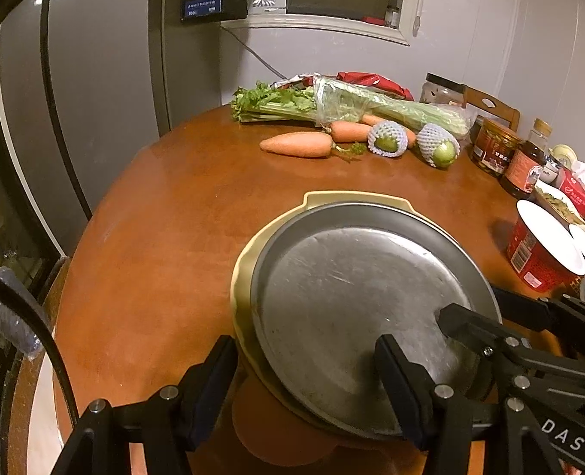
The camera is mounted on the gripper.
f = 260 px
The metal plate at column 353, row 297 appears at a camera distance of 0.137 m.
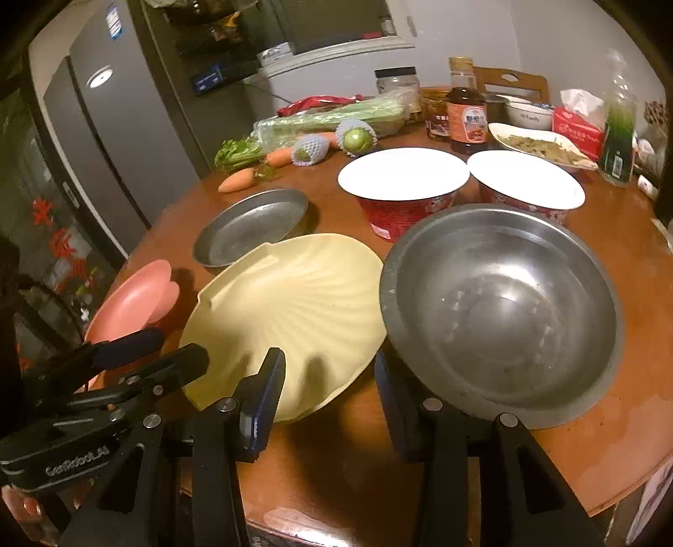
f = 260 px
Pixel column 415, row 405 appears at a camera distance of 0.076 m.
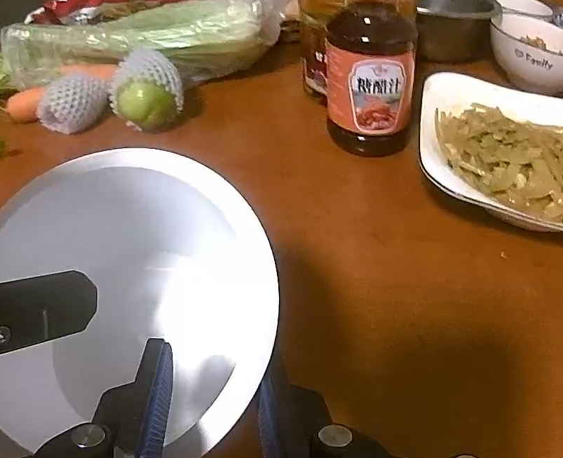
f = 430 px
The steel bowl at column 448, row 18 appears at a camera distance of 0.366 m.
